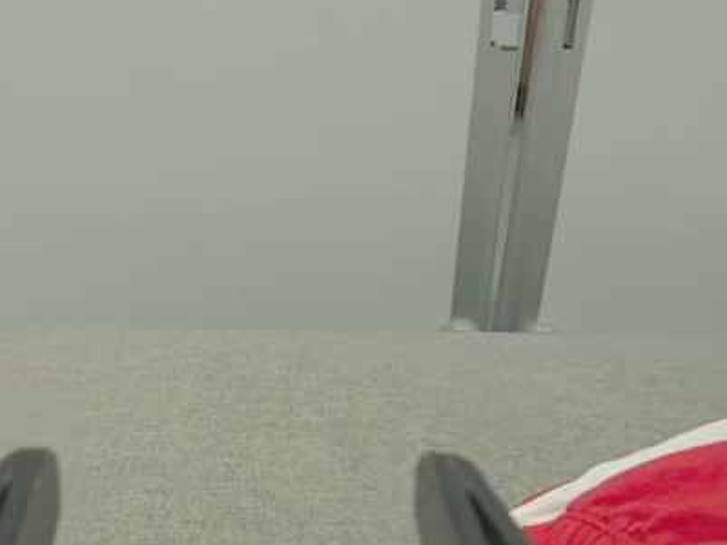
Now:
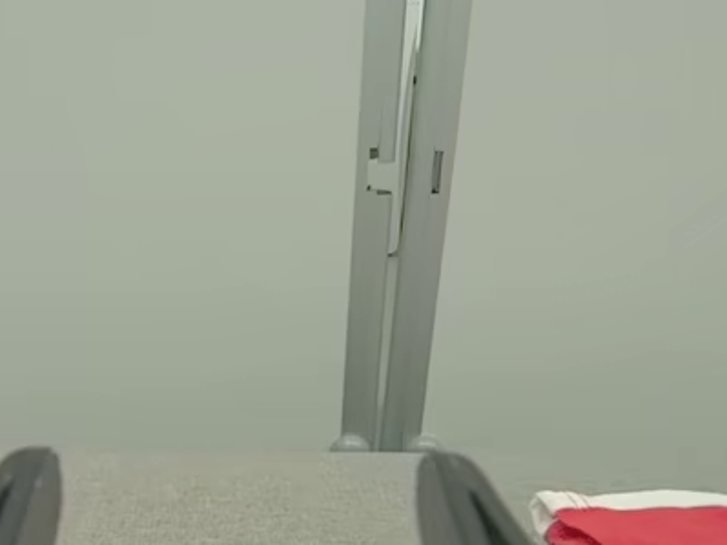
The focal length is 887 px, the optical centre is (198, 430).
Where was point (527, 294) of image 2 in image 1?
[671, 160]
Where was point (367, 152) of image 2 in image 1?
[492, 2]
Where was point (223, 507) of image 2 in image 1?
[330, 383]
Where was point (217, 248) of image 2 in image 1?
[325, 110]
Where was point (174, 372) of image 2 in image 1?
[275, 248]
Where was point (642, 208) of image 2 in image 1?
out of view
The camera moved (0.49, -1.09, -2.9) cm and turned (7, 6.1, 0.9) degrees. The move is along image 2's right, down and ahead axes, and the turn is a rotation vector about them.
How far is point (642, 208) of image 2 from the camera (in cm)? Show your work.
Same point in image 1: out of view, so can't triangulate
Depth ≈ 76.1 cm
